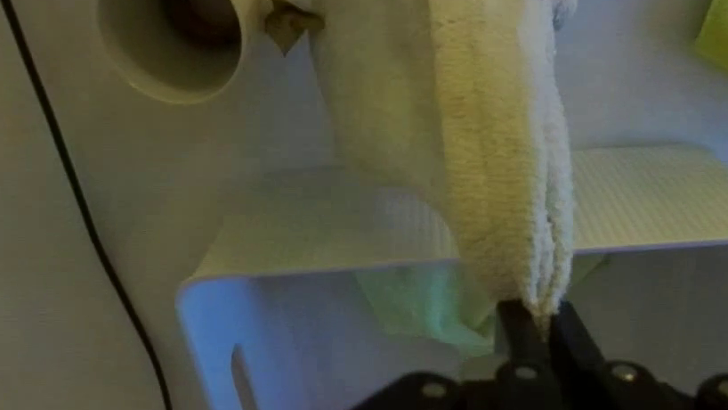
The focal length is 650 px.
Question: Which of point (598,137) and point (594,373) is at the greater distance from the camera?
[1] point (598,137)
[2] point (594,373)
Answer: 1

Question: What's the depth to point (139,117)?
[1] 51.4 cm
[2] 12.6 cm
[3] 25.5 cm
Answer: 1

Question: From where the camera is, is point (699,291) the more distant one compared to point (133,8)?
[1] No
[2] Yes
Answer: 2

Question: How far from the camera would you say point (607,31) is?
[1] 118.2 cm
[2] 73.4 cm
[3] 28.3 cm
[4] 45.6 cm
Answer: 4

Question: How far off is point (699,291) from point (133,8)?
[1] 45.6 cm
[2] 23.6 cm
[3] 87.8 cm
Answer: 1

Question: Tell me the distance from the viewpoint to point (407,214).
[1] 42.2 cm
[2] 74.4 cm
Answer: 1

